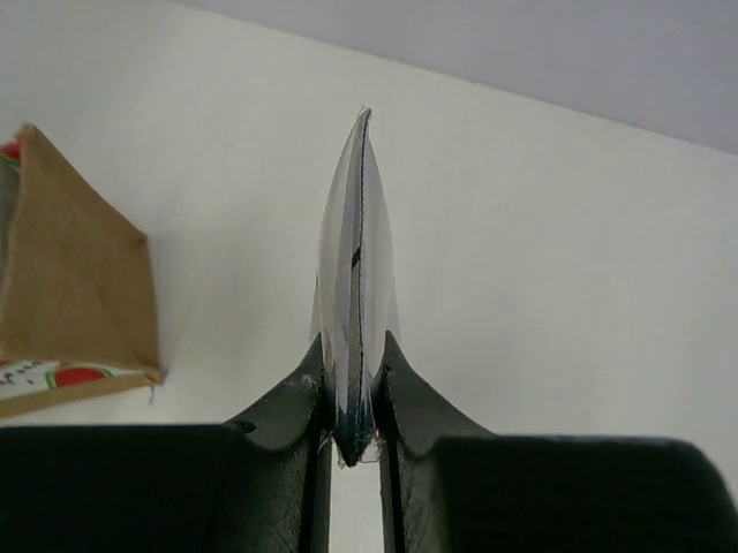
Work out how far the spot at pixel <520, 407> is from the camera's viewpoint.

Around 36.7 cm

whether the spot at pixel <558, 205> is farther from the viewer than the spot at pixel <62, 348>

Yes

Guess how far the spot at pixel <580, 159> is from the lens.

Around 45.8 cm

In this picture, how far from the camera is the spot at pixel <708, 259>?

Around 42.5 cm

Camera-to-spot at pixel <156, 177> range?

Around 42.7 cm

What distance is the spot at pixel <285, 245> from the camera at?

Around 40.7 cm

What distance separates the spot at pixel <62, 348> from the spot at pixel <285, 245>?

Around 19.9 cm

